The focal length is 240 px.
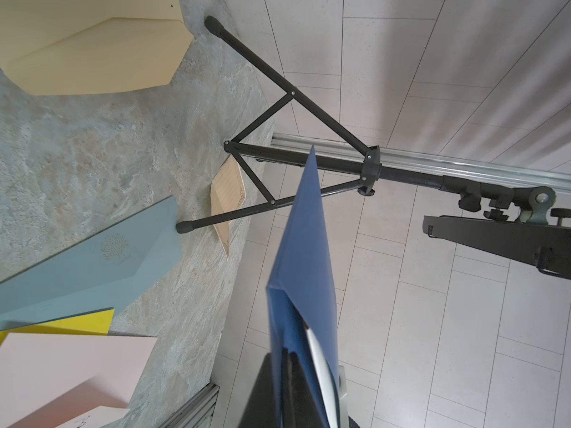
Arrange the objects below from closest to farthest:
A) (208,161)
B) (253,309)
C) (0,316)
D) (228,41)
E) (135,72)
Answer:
(0,316) < (135,72) < (228,41) < (208,161) < (253,309)

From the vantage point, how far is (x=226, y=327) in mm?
699

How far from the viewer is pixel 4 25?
171 millimetres

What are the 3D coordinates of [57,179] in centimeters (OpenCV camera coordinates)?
(-20.8, -2.9, 21.6)

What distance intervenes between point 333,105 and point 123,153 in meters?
0.443

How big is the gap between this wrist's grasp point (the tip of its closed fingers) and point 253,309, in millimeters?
642

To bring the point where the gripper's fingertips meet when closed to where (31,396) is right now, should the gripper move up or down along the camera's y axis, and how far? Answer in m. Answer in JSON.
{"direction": "down", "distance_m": 0.111}

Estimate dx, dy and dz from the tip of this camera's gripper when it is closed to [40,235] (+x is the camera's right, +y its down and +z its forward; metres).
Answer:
(-0.219, -0.036, 0.117)

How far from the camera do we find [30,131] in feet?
0.632

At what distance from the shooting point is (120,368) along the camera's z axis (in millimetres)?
319

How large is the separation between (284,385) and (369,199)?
67.7cm

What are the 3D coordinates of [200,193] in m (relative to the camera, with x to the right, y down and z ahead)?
(-0.152, -0.032, 0.422)

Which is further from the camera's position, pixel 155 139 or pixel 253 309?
pixel 253 309

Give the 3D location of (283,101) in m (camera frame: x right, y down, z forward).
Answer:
(-0.003, -0.167, 0.389)

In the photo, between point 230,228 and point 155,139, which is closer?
point 155,139

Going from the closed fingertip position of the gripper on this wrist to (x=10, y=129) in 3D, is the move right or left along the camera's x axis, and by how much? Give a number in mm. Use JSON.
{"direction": "left", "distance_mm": 208}

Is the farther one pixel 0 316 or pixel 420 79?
pixel 420 79

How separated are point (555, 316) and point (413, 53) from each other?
656 mm

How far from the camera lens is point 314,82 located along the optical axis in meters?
0.509

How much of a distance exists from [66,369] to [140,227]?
16.0 centimetres

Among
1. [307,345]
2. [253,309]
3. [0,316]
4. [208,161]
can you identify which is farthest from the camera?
[253,309]

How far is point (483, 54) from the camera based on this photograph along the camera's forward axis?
367mm

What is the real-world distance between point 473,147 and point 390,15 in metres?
0.376

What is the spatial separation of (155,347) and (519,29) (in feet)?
2.223

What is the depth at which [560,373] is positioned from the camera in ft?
1.763

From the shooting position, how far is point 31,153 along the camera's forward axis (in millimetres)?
196

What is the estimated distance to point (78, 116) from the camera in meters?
0.224
